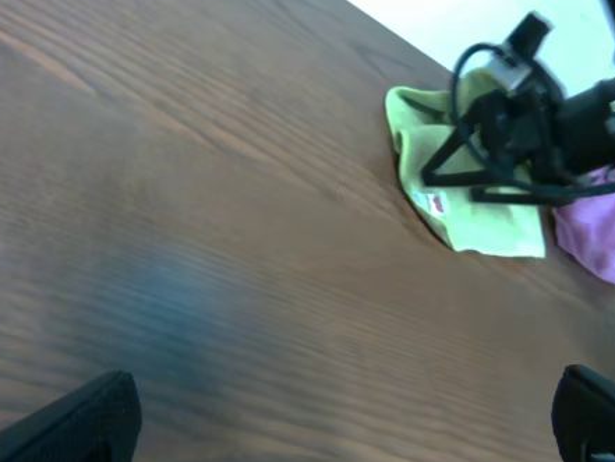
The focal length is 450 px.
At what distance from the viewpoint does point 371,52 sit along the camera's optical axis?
1.731ft

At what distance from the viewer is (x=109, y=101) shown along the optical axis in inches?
11.20

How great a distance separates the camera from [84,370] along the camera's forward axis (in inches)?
7.91

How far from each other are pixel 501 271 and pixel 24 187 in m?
0.386

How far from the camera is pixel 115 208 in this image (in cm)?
24.9

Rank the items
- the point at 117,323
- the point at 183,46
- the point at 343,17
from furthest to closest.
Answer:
the point at 343,17 > the point at 183,46 > the point at 117,323

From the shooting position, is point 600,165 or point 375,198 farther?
point 375,198

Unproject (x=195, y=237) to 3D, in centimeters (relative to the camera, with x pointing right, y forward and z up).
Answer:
(-6.4, 26.6, -0.4)

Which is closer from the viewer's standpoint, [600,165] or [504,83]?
[600,165]

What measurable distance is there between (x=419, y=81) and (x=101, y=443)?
550 mm

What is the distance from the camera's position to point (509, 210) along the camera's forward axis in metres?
0.447

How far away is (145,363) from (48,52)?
19.7 centimetres

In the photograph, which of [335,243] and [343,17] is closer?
[335,243]

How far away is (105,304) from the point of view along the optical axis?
0.220 meters

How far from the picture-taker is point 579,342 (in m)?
0.438

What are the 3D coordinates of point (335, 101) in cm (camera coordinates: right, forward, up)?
(2.7, 42.5, 12.2)

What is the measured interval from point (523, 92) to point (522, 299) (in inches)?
8.18

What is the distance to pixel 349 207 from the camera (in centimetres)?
35.5

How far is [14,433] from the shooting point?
0.231 feet

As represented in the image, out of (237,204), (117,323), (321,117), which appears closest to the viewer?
(117,323)

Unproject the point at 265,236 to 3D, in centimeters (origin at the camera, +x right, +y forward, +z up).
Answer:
(-2.6, 29.4, -0.4)

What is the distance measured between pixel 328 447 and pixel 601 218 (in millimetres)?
502

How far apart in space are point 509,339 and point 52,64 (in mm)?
390
